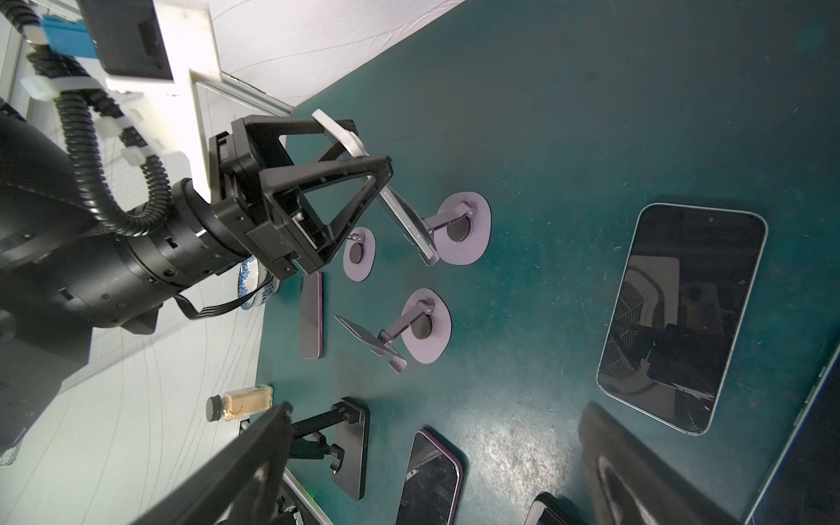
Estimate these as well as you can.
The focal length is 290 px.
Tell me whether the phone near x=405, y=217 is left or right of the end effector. Left.
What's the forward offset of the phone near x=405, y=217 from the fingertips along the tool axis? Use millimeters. About 177mm.
